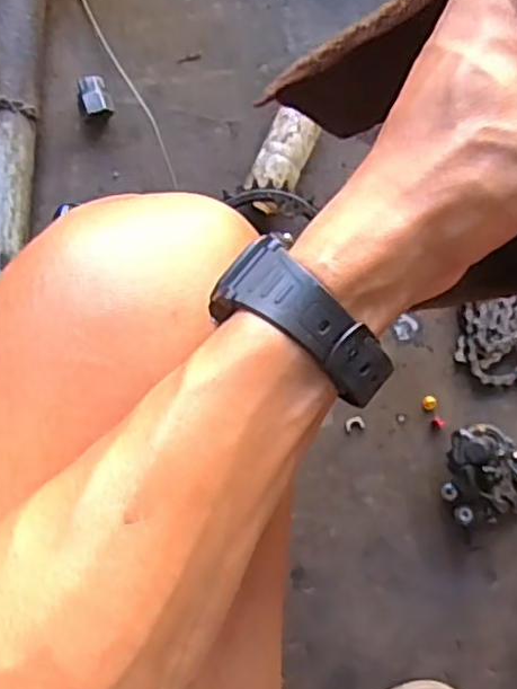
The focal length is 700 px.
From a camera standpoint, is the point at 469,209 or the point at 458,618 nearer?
the point at 469,209

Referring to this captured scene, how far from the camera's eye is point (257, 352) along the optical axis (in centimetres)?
22.0

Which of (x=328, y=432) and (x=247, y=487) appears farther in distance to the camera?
(x=328, y=432)

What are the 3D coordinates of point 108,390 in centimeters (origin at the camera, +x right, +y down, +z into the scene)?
(-5.6, 1.8, 26.3)

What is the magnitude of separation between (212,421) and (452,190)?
10.3 centimetres

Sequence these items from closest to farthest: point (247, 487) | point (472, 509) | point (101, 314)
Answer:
point (247, 487) → point (101, 314) → point (472, 509)

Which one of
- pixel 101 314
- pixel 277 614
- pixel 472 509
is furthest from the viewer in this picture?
pixel 472 509

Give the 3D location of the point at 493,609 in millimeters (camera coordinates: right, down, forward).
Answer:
(229, 257, 650)

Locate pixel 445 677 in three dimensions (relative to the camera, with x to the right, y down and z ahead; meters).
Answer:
(0.183, 0.325, 0.648)

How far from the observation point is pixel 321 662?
0.63 metres

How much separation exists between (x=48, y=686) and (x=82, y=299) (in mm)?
139

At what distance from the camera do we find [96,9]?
2.050 feet

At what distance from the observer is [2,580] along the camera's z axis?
0.651ft

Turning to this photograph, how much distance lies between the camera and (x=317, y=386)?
22.9 centimetres

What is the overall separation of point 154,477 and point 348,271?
3.48 inches

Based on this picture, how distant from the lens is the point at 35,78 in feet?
1.98

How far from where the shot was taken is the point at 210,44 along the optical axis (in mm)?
636

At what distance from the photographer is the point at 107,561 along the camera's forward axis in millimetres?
200

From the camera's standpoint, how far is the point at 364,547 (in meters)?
0.64

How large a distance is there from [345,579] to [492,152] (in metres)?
0.50

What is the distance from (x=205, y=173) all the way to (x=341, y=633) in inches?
17.27

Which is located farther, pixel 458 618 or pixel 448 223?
pixel 458 618

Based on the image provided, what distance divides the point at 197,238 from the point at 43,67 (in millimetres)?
402
